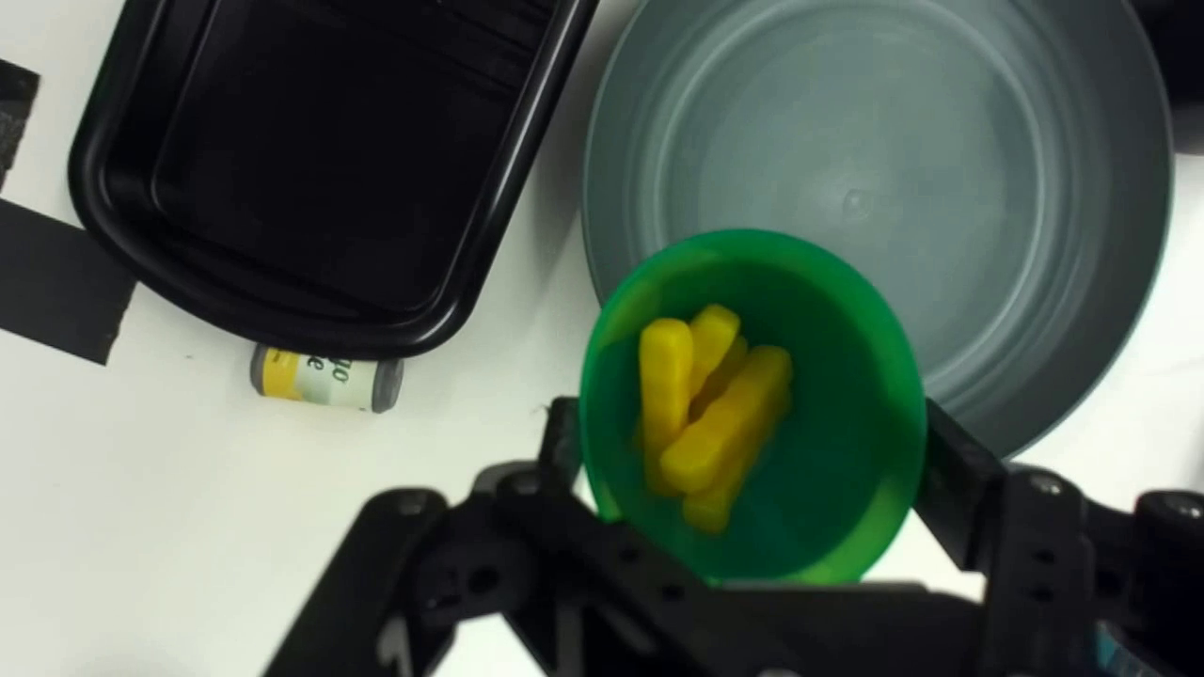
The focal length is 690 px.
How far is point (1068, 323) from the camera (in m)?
0.305
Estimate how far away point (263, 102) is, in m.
0.278
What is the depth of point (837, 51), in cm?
30.4
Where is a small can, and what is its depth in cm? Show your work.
Pixel: (315, 379)
Opposite edges: (323, 404), (328, 357)
Apparent size = sqrt((328 - 323)^2 + (404 - 357)^2) = 47 px
Physical size ≈ 2.0 cm
Distance from the camera = focal length * physical size / apparent size = 690 * 2.0 / 47 = 29.4 cm
